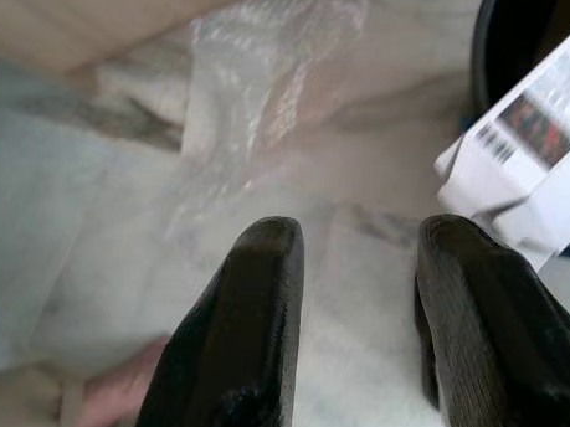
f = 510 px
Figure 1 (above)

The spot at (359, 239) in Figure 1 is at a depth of 658mm.
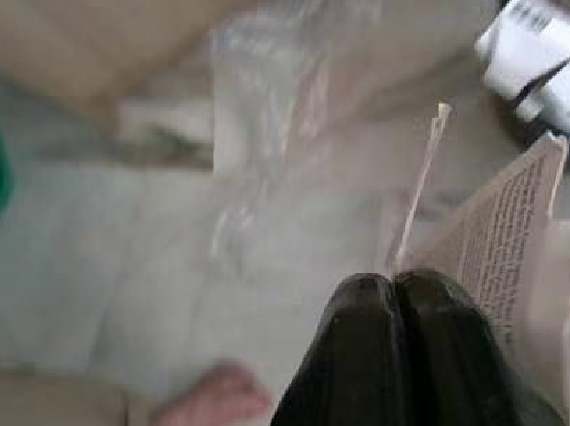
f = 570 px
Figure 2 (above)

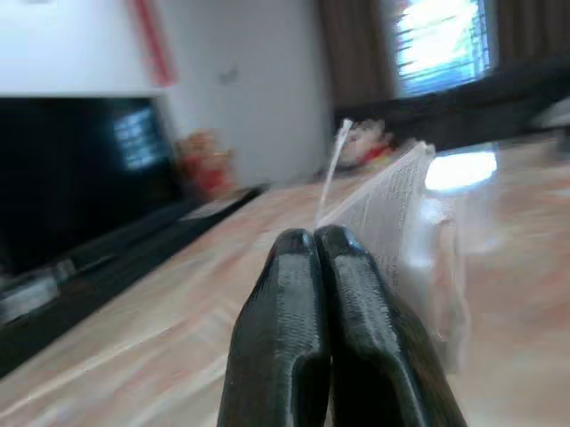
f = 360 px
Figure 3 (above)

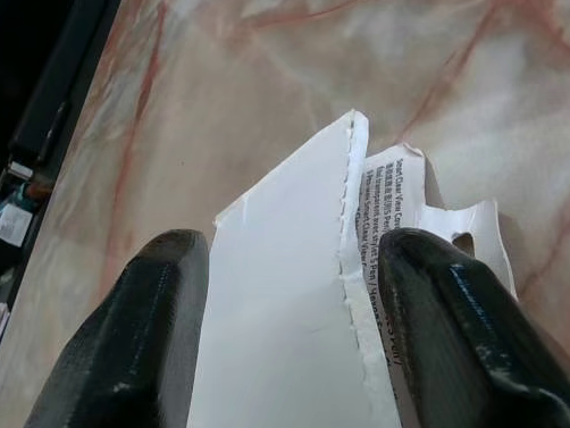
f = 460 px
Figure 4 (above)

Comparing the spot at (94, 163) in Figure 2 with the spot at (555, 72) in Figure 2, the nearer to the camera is the spot at (555, 72) in Figure 2.
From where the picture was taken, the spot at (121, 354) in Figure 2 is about 807mm away.
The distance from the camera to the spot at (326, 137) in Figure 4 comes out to 165mm.
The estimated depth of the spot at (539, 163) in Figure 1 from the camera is 314mm.
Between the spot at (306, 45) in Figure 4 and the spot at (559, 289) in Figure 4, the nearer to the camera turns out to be the spot at (559, 289) in Figure 4.
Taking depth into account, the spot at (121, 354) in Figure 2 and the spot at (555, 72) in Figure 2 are 666mm apart.
